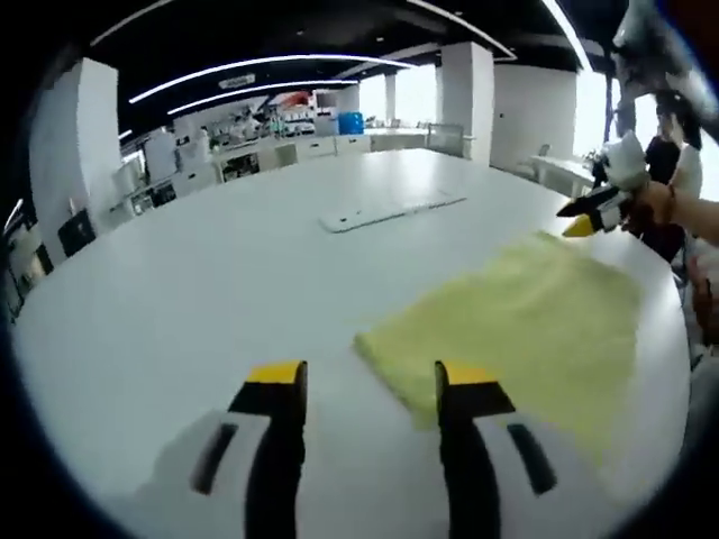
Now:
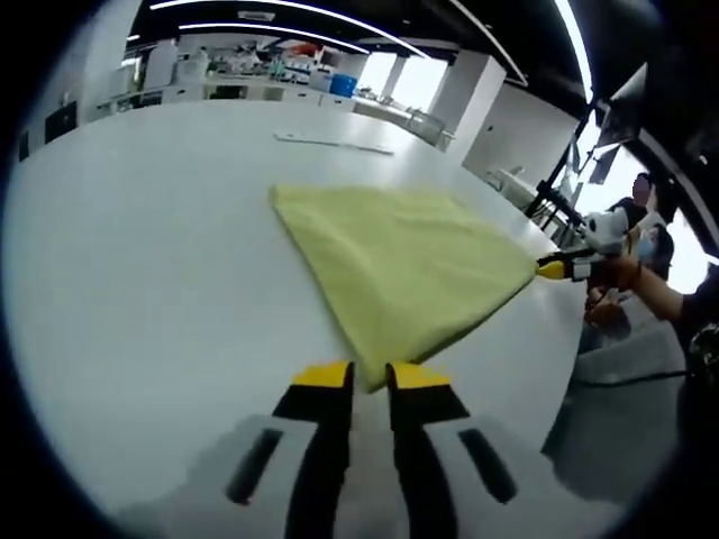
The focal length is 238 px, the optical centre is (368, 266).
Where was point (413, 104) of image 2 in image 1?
[421, 118]
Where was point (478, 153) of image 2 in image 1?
[500, 146]
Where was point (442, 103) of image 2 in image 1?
[447, 107]
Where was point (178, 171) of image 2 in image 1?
[214, 348]
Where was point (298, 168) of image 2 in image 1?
[391, 289]
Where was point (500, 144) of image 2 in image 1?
[516, 127]
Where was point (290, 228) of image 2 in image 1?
hidden
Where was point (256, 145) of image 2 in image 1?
[308, 254]
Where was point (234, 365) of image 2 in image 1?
out of view
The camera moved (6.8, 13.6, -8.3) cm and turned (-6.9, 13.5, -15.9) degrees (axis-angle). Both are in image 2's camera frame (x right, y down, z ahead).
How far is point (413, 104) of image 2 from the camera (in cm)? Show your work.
Match in image 1: (421, 118)
Lens distortion: too large to triangulate
Depth ≈ 427.1 cm
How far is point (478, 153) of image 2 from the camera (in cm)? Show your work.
Match in image 1: (500, 146)
Lens distortion: too large to triangulate
Depth ≈ 413.1 cm
